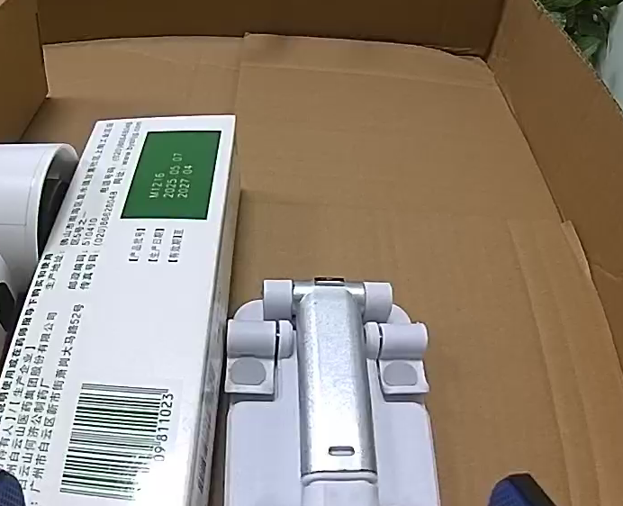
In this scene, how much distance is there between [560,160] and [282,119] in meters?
0.163

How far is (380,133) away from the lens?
315 mm

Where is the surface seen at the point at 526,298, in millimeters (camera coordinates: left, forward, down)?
(-101, 244, 19)

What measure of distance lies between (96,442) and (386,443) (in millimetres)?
85

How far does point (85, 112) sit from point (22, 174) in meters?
0.143

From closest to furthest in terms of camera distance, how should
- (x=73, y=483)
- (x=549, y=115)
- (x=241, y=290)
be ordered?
(x=73, y=483)
(x=241, y=290)
(x=549, y=115)

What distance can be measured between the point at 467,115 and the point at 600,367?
0.186 meters

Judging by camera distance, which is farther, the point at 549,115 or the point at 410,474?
the point at 549,115

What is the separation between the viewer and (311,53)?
1.225 ft

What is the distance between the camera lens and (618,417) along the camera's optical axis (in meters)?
0.206

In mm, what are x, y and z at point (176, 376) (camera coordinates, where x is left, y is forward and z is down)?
(38, 151, 35)

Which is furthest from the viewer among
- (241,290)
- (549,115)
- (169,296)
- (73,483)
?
(549,115)

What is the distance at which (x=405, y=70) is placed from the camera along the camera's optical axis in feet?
1.220

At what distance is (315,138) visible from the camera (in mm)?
306

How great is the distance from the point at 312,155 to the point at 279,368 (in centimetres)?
15.0

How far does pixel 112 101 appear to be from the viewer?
0.319m

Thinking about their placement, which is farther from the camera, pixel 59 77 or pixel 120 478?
pixel 59 77

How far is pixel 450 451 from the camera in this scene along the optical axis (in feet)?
0.622

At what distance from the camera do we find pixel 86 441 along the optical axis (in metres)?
0.134

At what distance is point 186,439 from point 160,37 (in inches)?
12.99

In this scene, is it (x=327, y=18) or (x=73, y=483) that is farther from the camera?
(x=327, y=18)

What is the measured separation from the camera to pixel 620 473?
0.619 feet

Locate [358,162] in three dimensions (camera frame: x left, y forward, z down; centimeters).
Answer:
(-2.6, 29.5, -4.9)
